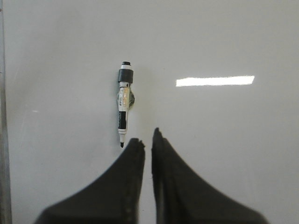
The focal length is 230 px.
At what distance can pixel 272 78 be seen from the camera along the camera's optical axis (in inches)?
15.03

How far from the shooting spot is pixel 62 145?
15.65 inches

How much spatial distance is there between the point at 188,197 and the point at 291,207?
16.03 inches

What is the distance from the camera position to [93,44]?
397 millimetres

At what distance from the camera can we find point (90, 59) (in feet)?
1.303

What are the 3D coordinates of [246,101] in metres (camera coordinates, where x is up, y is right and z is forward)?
(-0.001, 0.161, 0.383)

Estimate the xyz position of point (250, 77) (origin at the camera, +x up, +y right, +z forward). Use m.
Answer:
(0.041, 0.167, 0.384)

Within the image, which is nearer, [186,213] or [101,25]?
[186,213]

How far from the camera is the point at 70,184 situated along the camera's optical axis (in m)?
0.397

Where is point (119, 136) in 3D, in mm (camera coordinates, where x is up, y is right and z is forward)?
(-58, -50, 383)

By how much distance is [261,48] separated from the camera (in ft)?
1.258

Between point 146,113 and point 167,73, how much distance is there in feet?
0.252

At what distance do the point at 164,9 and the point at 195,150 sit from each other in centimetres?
24.6

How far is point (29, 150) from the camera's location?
1.311ft

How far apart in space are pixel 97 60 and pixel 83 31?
0.188ft

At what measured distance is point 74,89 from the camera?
0.398m

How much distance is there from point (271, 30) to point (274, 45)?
25 mm

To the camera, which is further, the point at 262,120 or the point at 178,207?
the point at 262,120

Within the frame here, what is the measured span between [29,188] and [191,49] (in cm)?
36.8

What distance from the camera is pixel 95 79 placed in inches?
15.62

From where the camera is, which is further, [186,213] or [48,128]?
[48,128]
